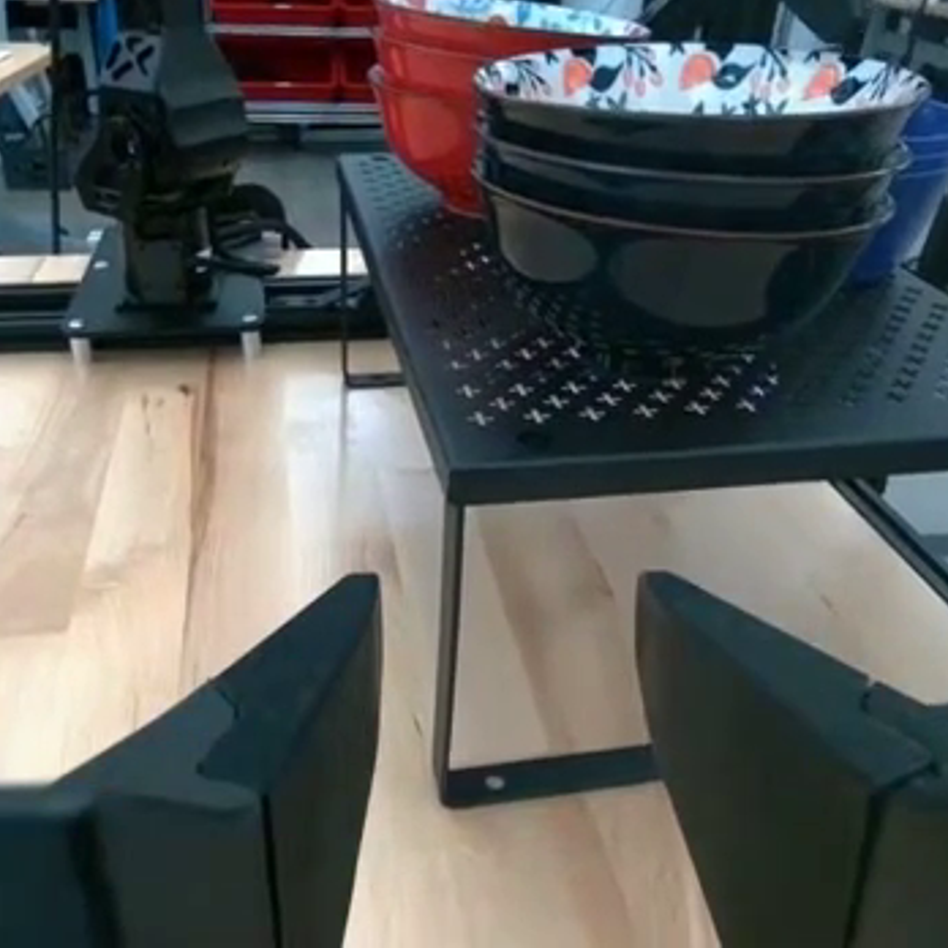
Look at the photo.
[request] in gripper frame, up/down to the patterned bowl @ (734, 132) in centimeters? Return JSON. Count down as positive.
[reply] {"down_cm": -5.9}
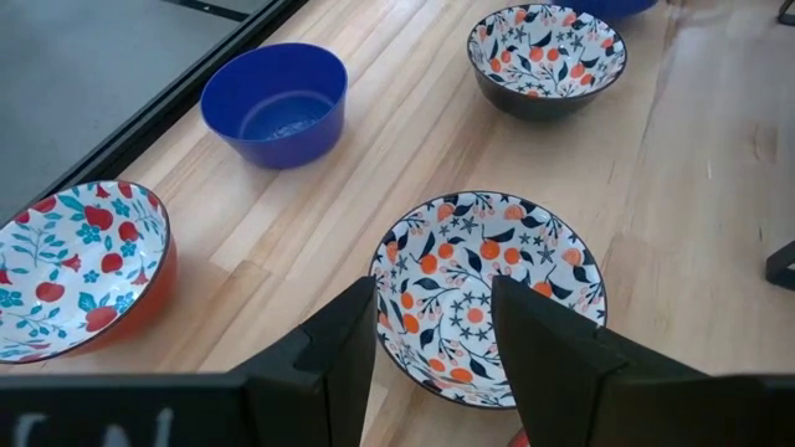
[request] in gripper frame, up/down to the patterned bowl @ (548, 54) in centimeters? Return JSON. Use signs: + is down.
[reply] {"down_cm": -7.9}
